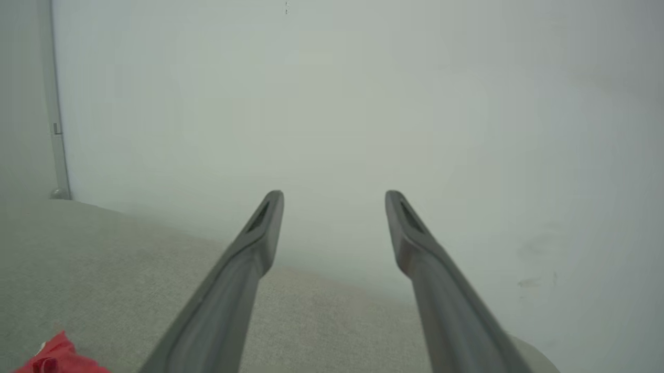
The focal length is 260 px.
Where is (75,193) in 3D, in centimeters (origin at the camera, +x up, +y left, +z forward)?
(-2.4, 90.8, 87.3)

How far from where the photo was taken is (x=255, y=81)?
2.039 feet

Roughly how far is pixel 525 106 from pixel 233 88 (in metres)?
0.656

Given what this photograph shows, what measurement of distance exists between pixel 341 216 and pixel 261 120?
0.312 metres

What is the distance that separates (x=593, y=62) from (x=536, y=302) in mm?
518

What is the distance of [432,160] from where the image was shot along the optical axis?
56.4 centimetres

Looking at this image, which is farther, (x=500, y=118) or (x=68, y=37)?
(x=68, y=37)

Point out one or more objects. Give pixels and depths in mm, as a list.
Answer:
- garment (55, 359): 215 mm

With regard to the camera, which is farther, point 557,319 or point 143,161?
point 143,161

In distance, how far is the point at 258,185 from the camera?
0.673 meters

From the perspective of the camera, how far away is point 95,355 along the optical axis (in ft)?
0.856

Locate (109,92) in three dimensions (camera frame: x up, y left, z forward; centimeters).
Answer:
(27.8, 65.8, 73.2)

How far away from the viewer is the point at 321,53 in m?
0.574

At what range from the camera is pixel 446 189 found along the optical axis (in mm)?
570

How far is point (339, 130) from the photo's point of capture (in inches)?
23.50

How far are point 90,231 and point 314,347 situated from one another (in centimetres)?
47.7

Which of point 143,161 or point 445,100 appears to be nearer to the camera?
point 445,100

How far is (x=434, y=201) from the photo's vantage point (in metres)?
0.582
